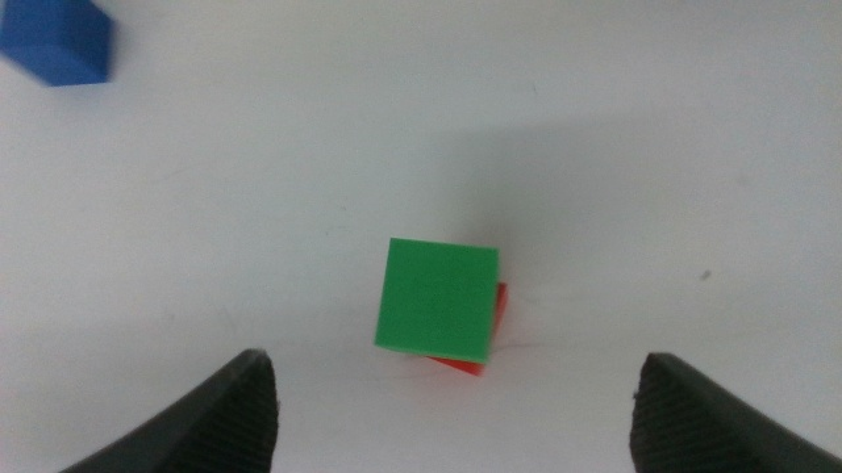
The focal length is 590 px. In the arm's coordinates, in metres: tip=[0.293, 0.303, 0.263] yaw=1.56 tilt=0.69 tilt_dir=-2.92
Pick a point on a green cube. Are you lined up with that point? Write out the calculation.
Green cube: pixel (440, 284)
Going straight down, the gripper lands at: (511, 417)
Error right in the picture ≈ -0.025 m
Error up in the picture ≈ 0.055 m
Picture right, in the arm's axes = (cos(yaw), sin(yaw)) = (cos(1.56), sin(1.56)) = (0.011, 1.000)
Picture up, in the arm's axes = (-sin(yaw), cos(yaw)) = (-1.000, 0.011)
Move = error right × picture right + error up × picture up = -0.025 × (0.011, 1.000) + 0.055 × (-1.000, 0.011) = (-0.055, -0.024) m
New position = tip + move = (0.293, 0.303) + (-0.055, -0.024) = (0.238, 0.279) m
Distance to move = √((-0.055)² + (-0.024)²) = 0.060 m
Lined up (within 0.02 m)? 0.060 ≥ 0.02, so no
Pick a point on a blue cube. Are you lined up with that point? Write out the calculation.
Blue cube: pixel (57, 30)
Going straight down, the gripper lands at: (511, 417)
Error right in the picture ≈ -0.276 m
Error up in the picture ≈ 0.236 m
Picture right, in the arm's axes = (cos(yaw), sin(yaw)) = (cos(1.56), sin(1.56)) = (0.011, 1.000)
Picture up, in the arm's axes = (-sin(yaw), cos(yaw)) = (-1.000, 0.011)
Move = error right × picture right + error up × picture up = -0.276 × (0.011, 1.000) + 0.236 × (-1.000, 0.011) = (-0.239, -0.273) m
New position = tip + move = (0.293, 0.303) + (-0.239, -0.273) = (0.054, 0.030) m
Distance to move = √((-0.239)² + (-0.273)²) = 0.363 m
Lined up (within 0.02 m)? 0.363 ≥ 0.02, so no
